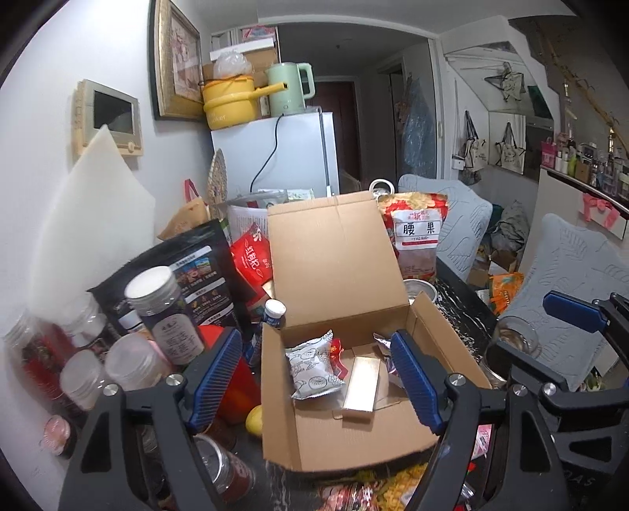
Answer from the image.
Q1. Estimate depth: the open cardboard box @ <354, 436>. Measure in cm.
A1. 29.1 centimetres.

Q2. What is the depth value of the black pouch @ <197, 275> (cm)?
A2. 33.1 centimetres.

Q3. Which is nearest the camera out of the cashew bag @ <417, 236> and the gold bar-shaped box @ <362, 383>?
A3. The gold bar-shaped box.

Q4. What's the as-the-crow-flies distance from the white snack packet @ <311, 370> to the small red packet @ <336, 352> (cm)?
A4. 6.2 centimetres.

